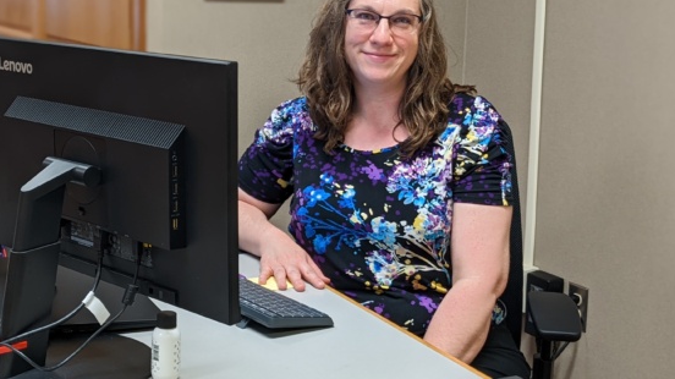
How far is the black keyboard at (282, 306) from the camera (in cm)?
159.1
